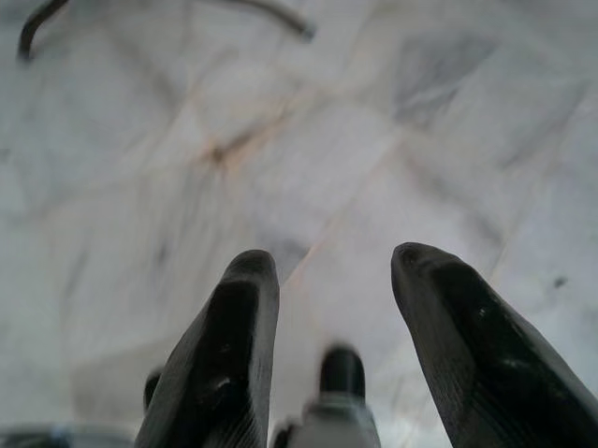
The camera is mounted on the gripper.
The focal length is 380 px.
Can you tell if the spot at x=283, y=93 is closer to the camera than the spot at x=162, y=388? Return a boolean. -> False
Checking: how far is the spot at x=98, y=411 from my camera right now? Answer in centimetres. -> 67.0 cm
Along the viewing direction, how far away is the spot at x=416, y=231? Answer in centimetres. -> 68.4 cm
